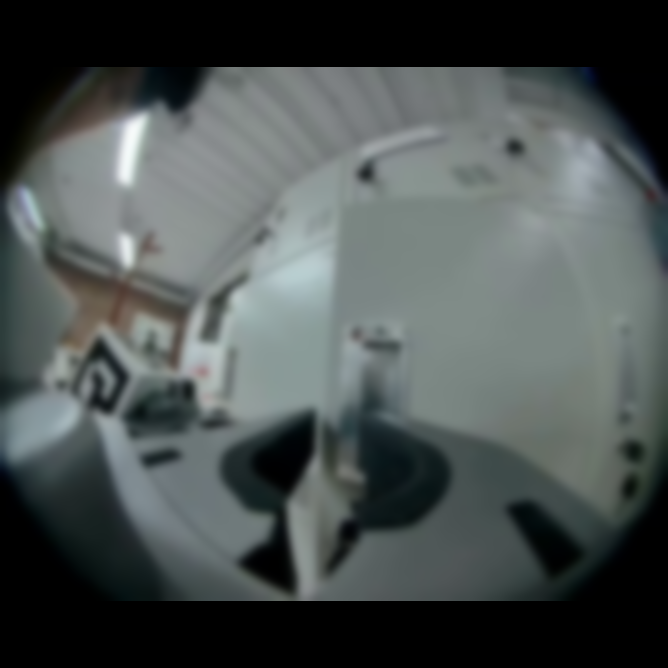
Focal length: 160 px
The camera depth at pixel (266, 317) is 10.3 inches.
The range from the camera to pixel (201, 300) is 115.3 inches.
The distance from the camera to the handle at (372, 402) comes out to 4.1 inches.
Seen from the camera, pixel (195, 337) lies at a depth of 108.4 inches.
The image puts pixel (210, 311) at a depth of 119.8 inches.
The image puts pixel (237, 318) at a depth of 12.2 inches.
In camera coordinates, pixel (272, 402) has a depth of 8.2 inches.
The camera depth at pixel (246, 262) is 80.5 inches.
